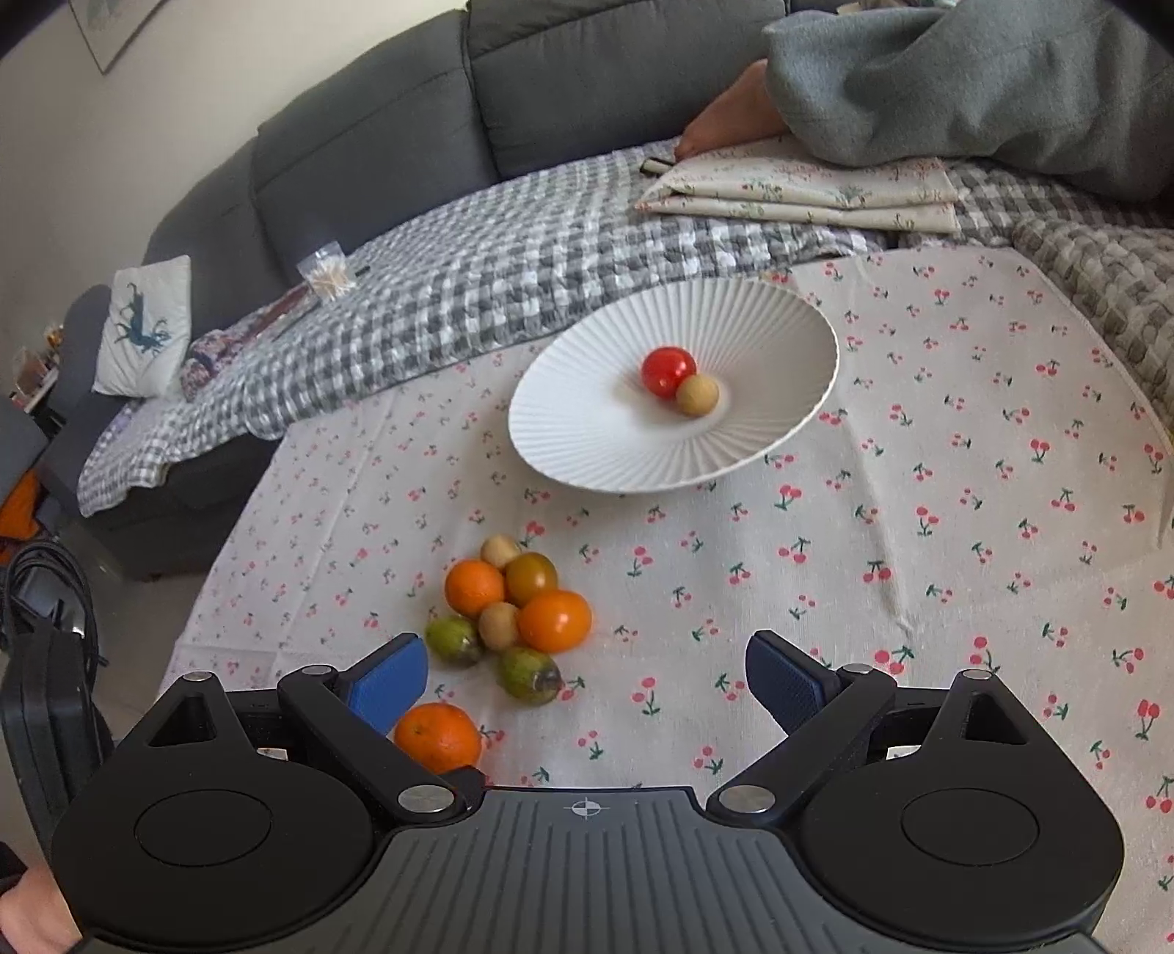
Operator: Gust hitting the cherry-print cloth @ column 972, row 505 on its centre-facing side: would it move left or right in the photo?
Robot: Right.
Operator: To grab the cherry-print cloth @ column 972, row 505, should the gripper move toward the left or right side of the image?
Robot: Right.
